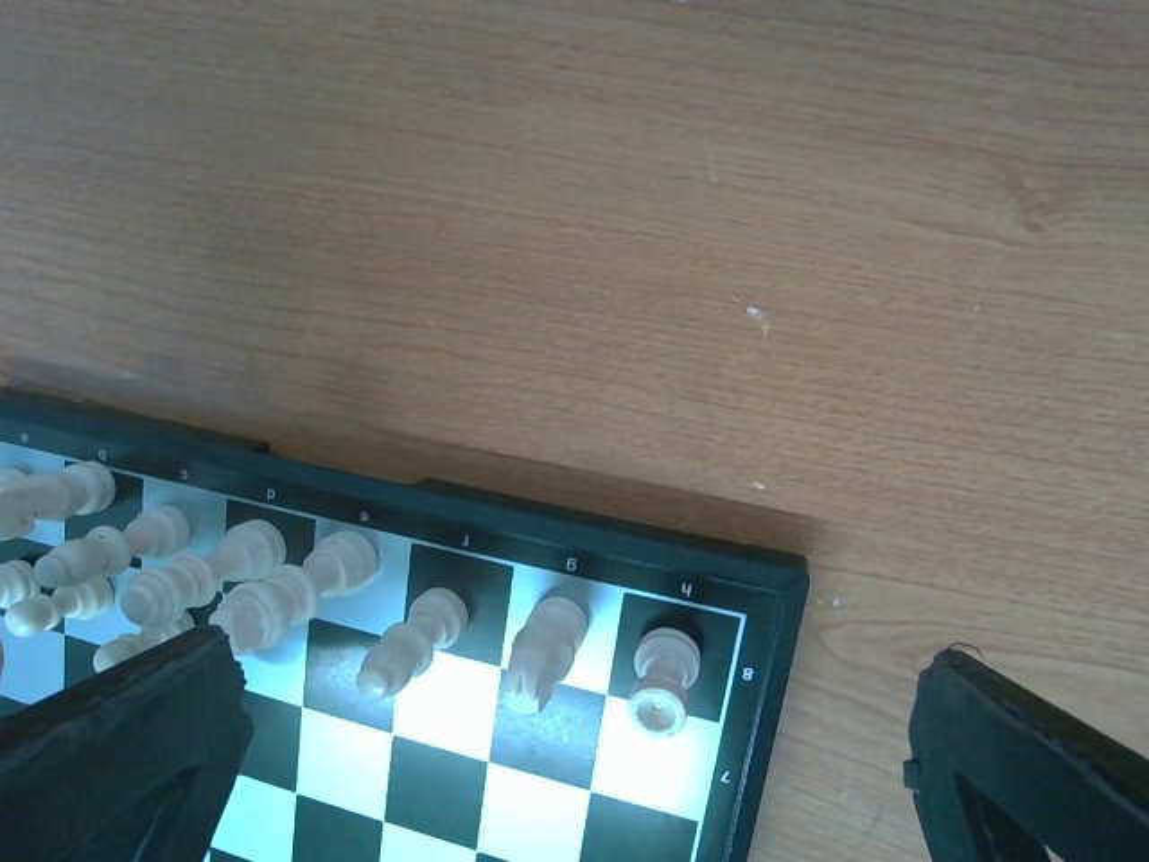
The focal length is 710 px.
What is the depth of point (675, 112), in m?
0.185
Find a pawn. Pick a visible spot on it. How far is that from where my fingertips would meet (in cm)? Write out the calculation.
Where the fingertips would meet: pixel (583, 679), depth: about 9.5 cm
Pawn: pixel (401, 656), depth: about 17.1 cm
Forward = object depth - fingertip depth = 17.1 - 9.5 = 7.6 cm
Right of the fingertips: about -4.4 cm
Down from the fingertips: about 2.1 cm
Distance = sqrt(forward^2 + right^2 + down^2) = sqrt(7.6^2 + (-4.4)^2 + 2.1^2) = 9.0 cm
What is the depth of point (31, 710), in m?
0.066
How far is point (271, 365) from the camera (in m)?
0.224
